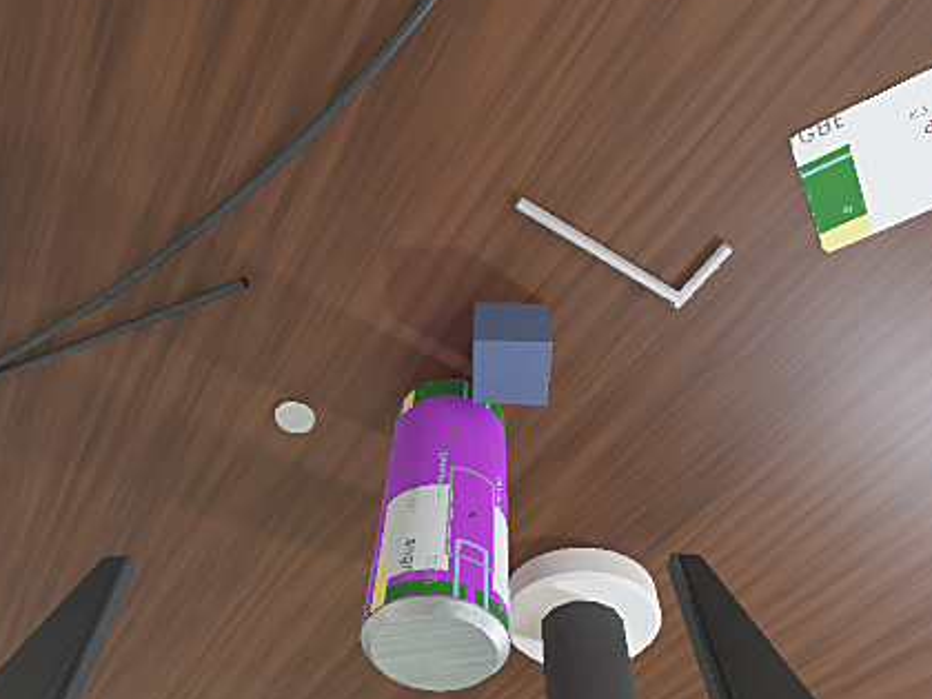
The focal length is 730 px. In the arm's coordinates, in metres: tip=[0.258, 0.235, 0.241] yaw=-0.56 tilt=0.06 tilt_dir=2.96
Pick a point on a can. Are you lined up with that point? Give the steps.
Can: at (442, 544)
Where the gripper would land: (447, 192)
Error right in the image ≈ 0.002 m
Error up in the image ≈ -0.091 m
Image right, in the arm's axes = (cos(yaw), sin(yaw)) = (cos(-0.56), sin(-0.56)) = (0.847, -0.531)
Image up, in the arm's axes = (-sin(yaw), cos(yaw)) = (0.531, 0.847)
Move = error right × image right + error up × image up = 0.002 × (0.847, -0.531) + (-0.091) × (0.531, 0.847) = (-0.047, -0.078) m
Target = tip + move = (0.258, 0.235) + (-0.047, -0.078) = (0.211, 0.157) m
Length of the move = √((-0.047)² + (-0.078)²) = 0.091 m
Lined up (within 0.02 m)? 0.091 ≥ 0.02, so no
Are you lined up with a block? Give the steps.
Block: at (511, 353)
Where the gripper would land: (447, 192)
Error right in the image ≈ 0.028 m
Error up in the image ≈ -0.057 m
Image right, in the arm's axes = (cos(yaw), sin(yaw)) = (cos(-0.56), sin(-0.56)) = (0.847, -0.531)
Image up, in the arm's axes = (-sin(yaw), cos(yaw)) = (0.531, 0.847)
Move = error right × image right + error up × image up = 0.028 × (0.847, -0.531) + (-0.057) × (0.531, 0.847) = (-0.007, -0.063) m
Target = tip + move = (0.258, 0.235) + (-0.007, -0.063) = (0.251, 0.172) m
Length of the move = √((-0.007)² + (-0.063)²) = 0.063 m
Lined up (within 0.02 m)? 0.063 ≥ 0.02, so no
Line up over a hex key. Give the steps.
Hex key: at (622, 262)
Where the gripper would land: (447, 192)
Error right in the image ≈ 0.072 m
Error up in the image ≈ -0.029 m
Image right, in the arm's axes = (cos(yaw), sin(yaw)) = (cos(-0.56), sin(-0.56)) = (0.847, -0.531)
Image up, in the arm's axes = (-sin(yaw), cos(yaw)) = (0.531, 0.847)
Move = error right × image right + error up × image up = 0.072 × (0.847, -0.531) + (-0.029) × (0.531, 0.847) = (0.046, -0.063) m
Target = tip + move = (0.258, 0.235) + (0.046, -0.063) = (0.304, 0.172) m
Length of the move = √(0.046² + (-0.063)²) = 0.078 m
Lined up already (within 0.02 m)? 0.078 ≥ 0.02, so no
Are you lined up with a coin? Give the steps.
Coin: at (296, 416)
Where the gripper would land: (447, 192)
Error right in the image ≈ -0.077 m
Error up in the image ≈ -0.116 m
Image right, in the arm's axes = (cos(yaw), sin(yaw)) = (cos(-0.56), sin(-0.56)) = (0.847, -0.531)
Image up, in the arm's axes = (-sin(yaw), cos(yaw)) = (0.531, 0.847)
Move = error right × image right + error up × image up = -0.077 × (0.847, -0.531) + (-0.116) × (0.531, 0.847) = (-0.127, -0.057) m
Target = tip + move = (0.258, 0.235) + (-0.127, -0.057) = (0.131, 0.178) m
Length of the move = √((-0.127)² + (-0.057)²) = 0.139 m
Lined up (within 0.02 m)? 0.139 ≥ 0.02, so no
